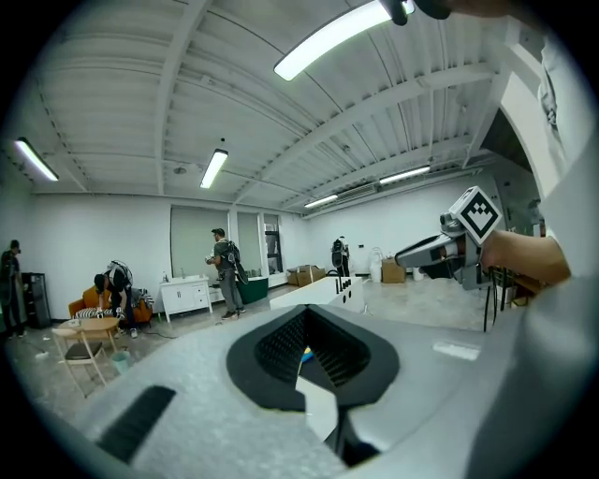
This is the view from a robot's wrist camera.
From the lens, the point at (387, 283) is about 3.29 m away.
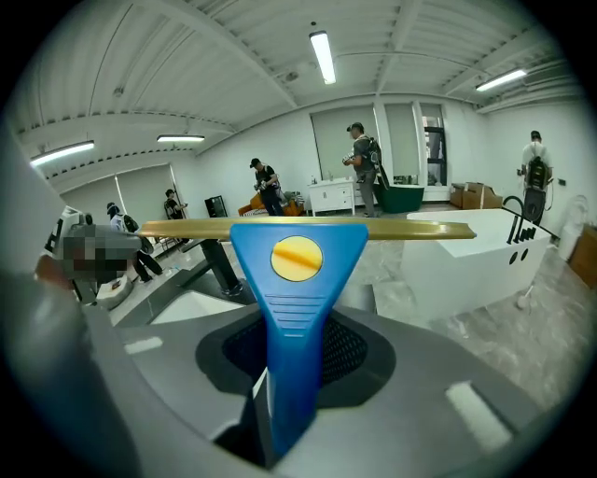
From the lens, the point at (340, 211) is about 3.44 m away.
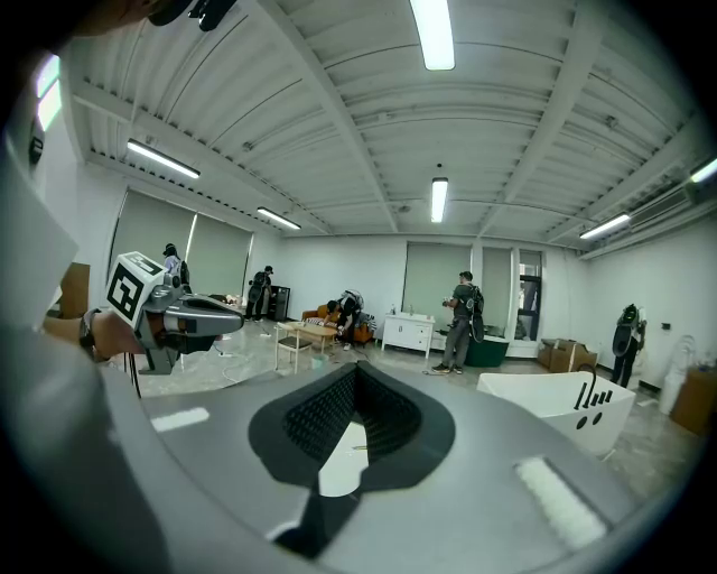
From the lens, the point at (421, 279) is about 3.95 m away.
